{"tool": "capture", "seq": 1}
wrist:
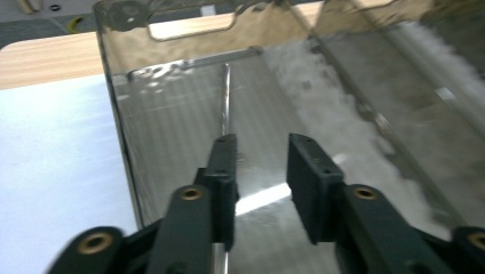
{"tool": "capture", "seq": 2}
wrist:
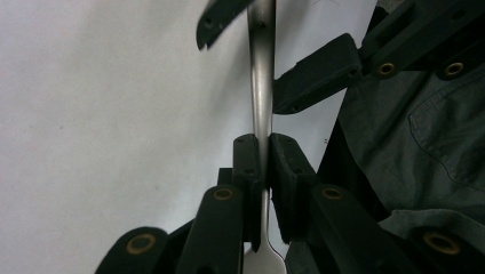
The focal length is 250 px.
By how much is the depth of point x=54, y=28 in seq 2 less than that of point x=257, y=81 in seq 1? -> 13.7 cm.
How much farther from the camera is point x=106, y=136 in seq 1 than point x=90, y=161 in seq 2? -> 8.3 cm.
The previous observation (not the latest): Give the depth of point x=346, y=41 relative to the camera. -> 24.7 cm.
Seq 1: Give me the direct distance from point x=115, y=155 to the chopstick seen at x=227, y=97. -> 11.3 cm.
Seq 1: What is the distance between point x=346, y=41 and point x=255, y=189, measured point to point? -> 17.2 cm.
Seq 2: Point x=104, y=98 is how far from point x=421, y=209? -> 25.7 cm.
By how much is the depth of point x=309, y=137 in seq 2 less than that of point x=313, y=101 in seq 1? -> 6.0 cm.
